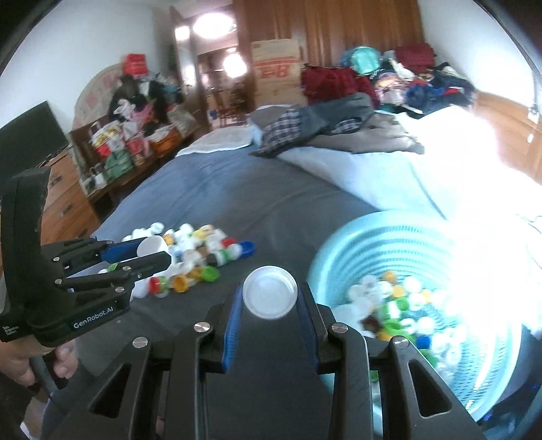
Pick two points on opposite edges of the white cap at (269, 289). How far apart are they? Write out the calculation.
Real size: about 3.1 cm
Edge pixels: (269, 265), (269, 320)
Size in pixels = 320 - 265 = 55 px
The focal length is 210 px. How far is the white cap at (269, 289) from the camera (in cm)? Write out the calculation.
Distance from the camera = focal length * real size / size in pixels = 210 * 3.1 / 55 = 11.8 cm
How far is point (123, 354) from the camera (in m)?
0.054
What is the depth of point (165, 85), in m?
1.518
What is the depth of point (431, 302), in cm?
27.3
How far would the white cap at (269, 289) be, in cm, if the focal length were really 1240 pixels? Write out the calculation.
Distance from the camera = focal length * real size / size in pixels = 1240 * 3.1 / 55 = 69.9 cm
